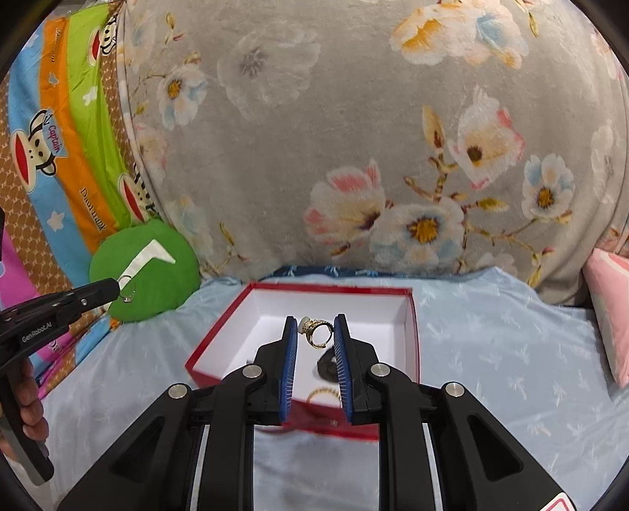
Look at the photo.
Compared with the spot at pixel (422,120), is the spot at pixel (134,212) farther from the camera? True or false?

True.

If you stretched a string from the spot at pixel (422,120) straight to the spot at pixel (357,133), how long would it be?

12.4 centimetres.

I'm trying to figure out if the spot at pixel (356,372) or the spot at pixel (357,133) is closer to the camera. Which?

The spot at pixel (356,372).

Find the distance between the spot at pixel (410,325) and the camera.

37.8 centimetres.

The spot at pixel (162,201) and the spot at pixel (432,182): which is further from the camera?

The spot at pixel (162,201).

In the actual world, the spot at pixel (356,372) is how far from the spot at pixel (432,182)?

44.3 centimetres.

